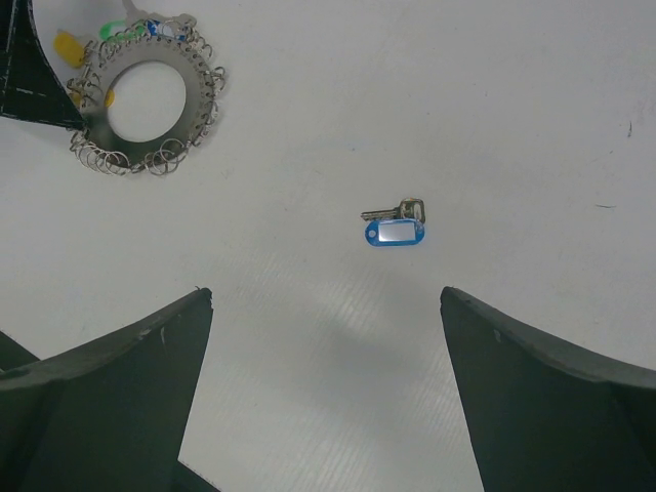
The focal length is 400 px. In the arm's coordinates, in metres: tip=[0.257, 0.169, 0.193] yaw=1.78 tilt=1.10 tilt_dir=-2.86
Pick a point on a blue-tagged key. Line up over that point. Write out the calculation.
Blue-tagged key: pixel (395, 229)
Spot straight below the gripper: (359, 319)
Error right in the image ~ 0.031 m
Error up in the image ~ 0.073 m
Image right, in the arm's axes = (cos(yaw), sin(yaw)) = (cos(1.78), sin(1.78)) = (-0.208, 0.978)
Image up, in the arm's axes = (-sin(yaw), cos(yaw)) = (-0.978, -0.208)
Move = error right * image right + error up * image up = 0.031 * (-0.208, 0.978) + 0.073 * (-0.978, -0.208) = (-0.078, 0.015) m
Target = tip + move = (0.257, 0.169) + (-0.078, 0.015) = (0.179, 0.184) m
Distance to move = sqrt((-0.078)**2 + 0.015**2) = 0.079 m
Lined up already (within 0.02 m)? 0.079 >= 0.02, so no
